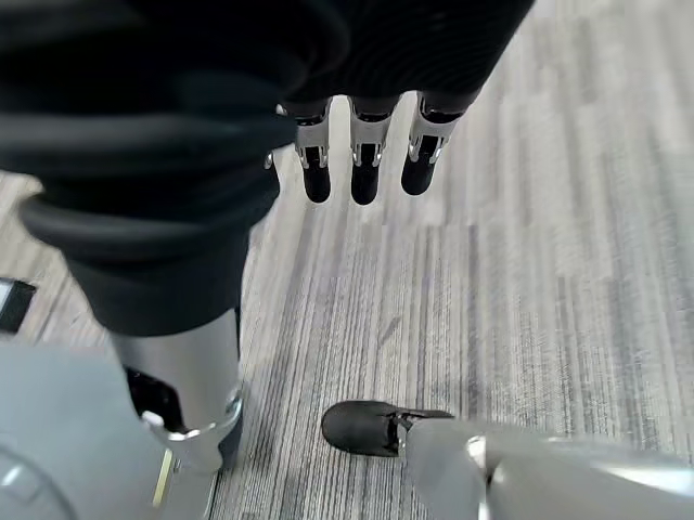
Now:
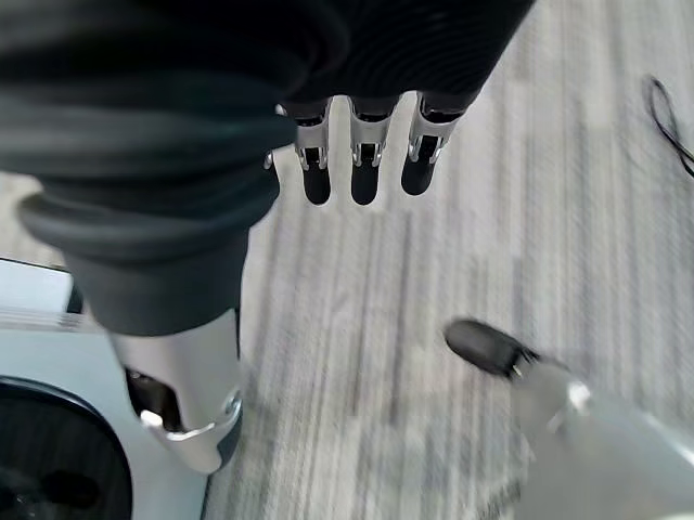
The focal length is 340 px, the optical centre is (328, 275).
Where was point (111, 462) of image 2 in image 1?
out of view
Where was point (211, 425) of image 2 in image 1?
on the gripper
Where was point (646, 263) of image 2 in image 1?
out of view
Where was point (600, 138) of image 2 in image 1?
[645, 156]
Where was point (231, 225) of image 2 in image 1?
on the gripper
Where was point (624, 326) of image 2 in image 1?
out of view
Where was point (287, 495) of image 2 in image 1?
out of view
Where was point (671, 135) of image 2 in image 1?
out of view
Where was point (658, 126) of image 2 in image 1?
out of view
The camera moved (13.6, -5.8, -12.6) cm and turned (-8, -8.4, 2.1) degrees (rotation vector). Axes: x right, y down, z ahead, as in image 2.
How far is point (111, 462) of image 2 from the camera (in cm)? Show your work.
In image 1: out of view, so can't triangulate
Depth ≈ 45.7 cm
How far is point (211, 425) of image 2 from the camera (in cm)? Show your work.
In image 1: it moves with the camera, so can't triangulate
Depth ≈ 7.1 cm
